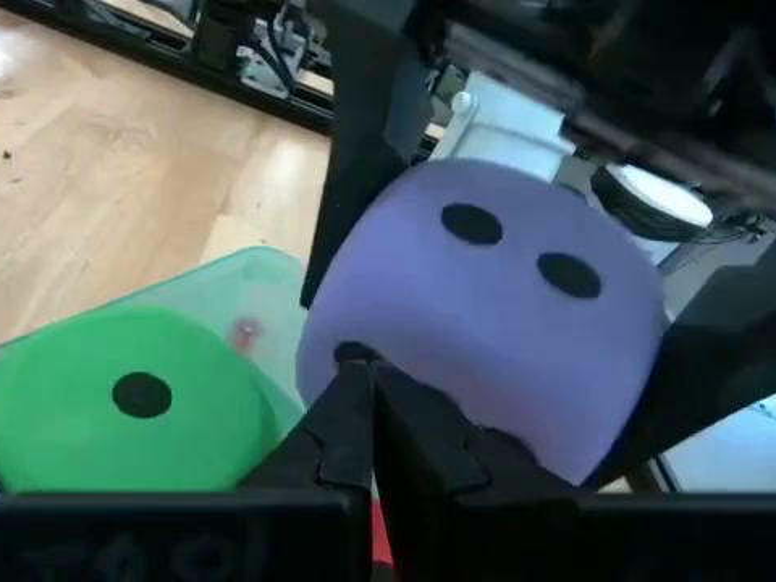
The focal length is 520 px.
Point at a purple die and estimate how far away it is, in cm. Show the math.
Position in the image: (492, 283)
Opposite edges: (334, 262), (653, 359)
Size in the image = sqrt((653 - 334)**2 + (359 - 262)**2) = 333 px
Actual size ~ 7.9 cm
Distance = focal length * actual size / size in the image = 520 * 7.9 / 333 = 12.3 cm
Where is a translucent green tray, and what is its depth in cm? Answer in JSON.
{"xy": [240, 288], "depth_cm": 33.5}
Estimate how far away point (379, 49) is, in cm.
12.4
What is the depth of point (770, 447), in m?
1.92
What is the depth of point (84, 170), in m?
0.37
